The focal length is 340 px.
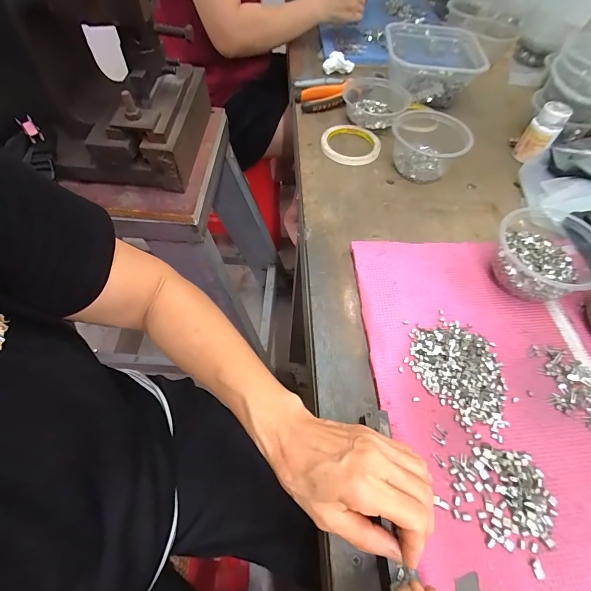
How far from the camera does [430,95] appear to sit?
606 millimetres

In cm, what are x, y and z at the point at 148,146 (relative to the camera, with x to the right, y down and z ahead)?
(-20.8, -21.0, 47.6)

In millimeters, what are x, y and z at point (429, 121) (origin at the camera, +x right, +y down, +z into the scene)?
(215, -281, 542)

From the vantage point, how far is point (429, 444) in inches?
12.28

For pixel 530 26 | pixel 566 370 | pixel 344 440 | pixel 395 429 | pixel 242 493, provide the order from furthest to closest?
1. pixel 530 26
2. pixel 242 493
3. pixel 566 370
4. pixel 395 429
5. pixel 344 440

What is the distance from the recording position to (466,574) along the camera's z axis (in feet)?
0.859

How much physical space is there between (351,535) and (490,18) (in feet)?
3.544

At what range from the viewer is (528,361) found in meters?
0.361

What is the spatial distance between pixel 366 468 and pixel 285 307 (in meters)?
0.963

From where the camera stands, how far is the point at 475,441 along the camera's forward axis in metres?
0.313

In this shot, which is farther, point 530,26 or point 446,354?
point 530,26

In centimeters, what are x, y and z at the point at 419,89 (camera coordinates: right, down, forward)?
(23.0, -38.1, 62.3)

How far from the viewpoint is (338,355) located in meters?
0.369

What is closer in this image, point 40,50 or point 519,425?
point 519,425

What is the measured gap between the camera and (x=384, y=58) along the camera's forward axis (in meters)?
0.700

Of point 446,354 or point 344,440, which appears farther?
point 446,354

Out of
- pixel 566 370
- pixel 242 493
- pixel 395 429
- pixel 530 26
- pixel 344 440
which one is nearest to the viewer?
pixel 344 440

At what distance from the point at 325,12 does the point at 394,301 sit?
2.115 ft

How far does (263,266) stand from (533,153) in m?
0.751

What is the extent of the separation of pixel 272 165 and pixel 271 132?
270 mm

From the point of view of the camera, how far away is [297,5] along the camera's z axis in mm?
710

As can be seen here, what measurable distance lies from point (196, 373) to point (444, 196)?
17.05 inches

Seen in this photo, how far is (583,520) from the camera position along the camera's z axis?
28.4cm
